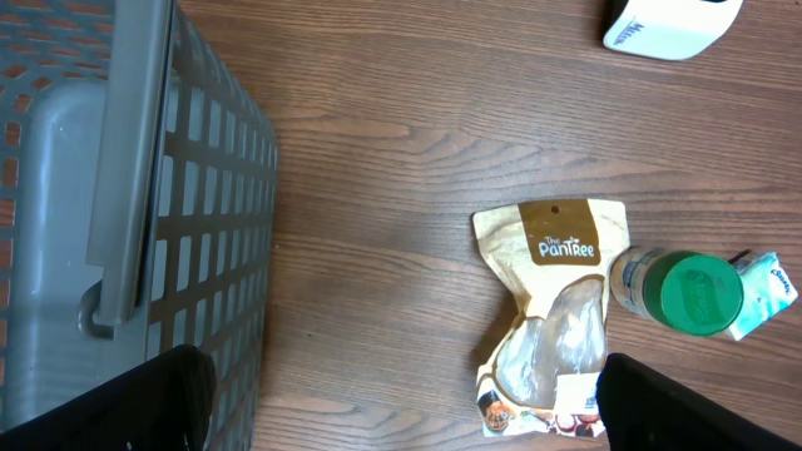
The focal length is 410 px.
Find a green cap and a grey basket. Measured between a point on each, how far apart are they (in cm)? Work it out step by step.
Green cap: at (694, 286), depth ≈ 32.1 cm
Grey basket: at (140, 154), depth ≈ 13.3 cm
Offset in the image plane ≈ 32.6 cm
Depth offset = 32.1 − 13.3 = 18.8 cm
Straight-line distance = √(offset in the image plane² + depth offset²) = √(32.6² + 18.8²) = 37.6 cm
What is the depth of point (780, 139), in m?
0.401
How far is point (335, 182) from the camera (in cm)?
40.7
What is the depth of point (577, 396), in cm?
37.4
